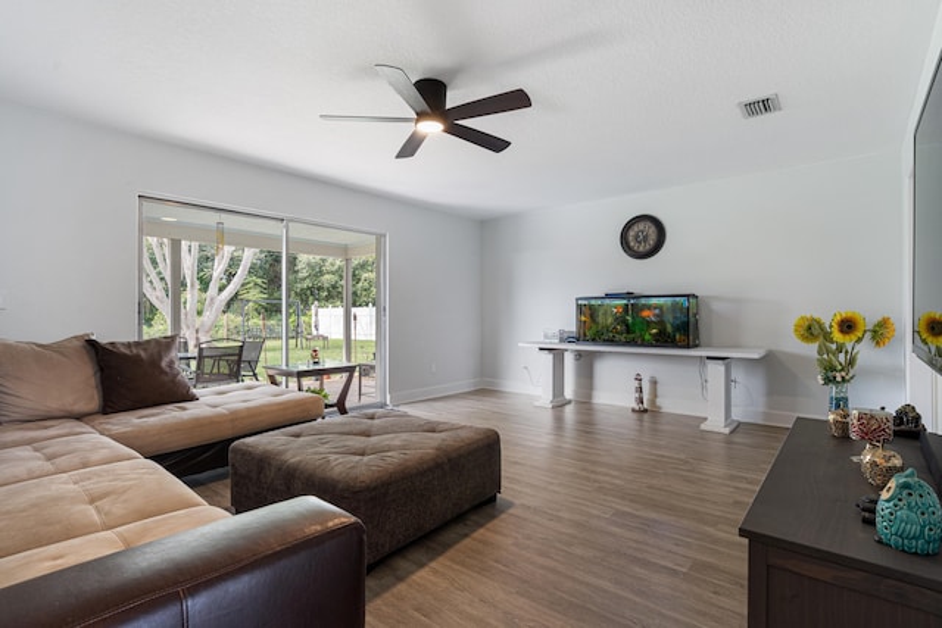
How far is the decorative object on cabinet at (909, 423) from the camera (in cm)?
175.4
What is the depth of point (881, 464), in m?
1.232
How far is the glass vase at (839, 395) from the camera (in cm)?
209.2
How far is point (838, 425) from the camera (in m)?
1.767
